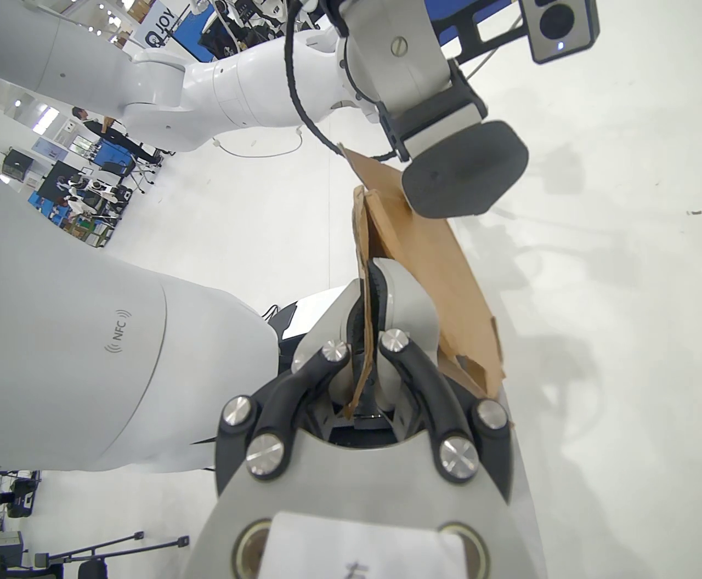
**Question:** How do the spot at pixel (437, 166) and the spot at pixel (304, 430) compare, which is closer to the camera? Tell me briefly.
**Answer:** The closer one is the spot at pixel (304, 430).

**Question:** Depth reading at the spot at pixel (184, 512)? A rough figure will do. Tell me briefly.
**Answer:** 1324mm or so.

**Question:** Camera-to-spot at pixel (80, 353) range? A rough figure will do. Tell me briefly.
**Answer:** Close to 188mm.

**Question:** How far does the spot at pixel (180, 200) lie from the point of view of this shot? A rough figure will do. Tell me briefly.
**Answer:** I'd estimate 3245mm.

